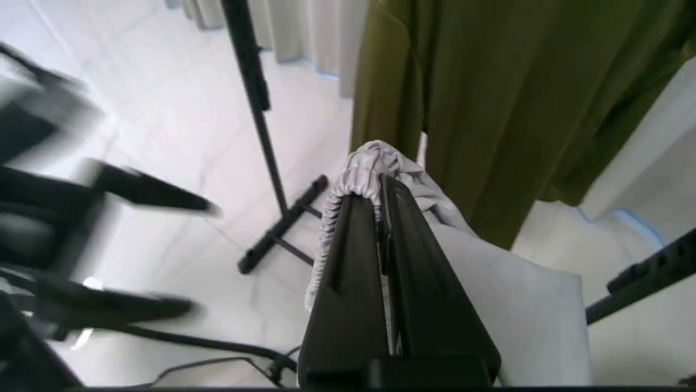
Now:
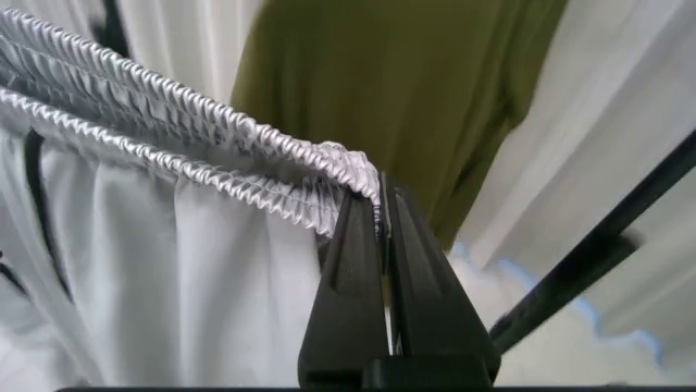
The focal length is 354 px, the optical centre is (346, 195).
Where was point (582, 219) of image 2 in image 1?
out of view
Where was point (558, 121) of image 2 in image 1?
out of view
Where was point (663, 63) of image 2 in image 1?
out of view
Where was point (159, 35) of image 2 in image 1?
out of view
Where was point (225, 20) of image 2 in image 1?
out of view
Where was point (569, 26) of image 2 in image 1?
out of view
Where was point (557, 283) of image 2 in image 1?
out of view
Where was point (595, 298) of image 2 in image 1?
out of view
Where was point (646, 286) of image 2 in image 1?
out of view
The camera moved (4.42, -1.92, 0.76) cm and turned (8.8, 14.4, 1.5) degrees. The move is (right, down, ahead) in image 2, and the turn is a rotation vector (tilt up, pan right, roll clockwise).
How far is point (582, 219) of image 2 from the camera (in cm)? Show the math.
Same point in image 1: out of view, so can't triangulate
Depth by eye ~ 101.9 cm
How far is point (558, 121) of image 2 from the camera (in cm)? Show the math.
Same point in image 1: out of view, so can't triangulate
Depth by eye ~ 88.7 cm
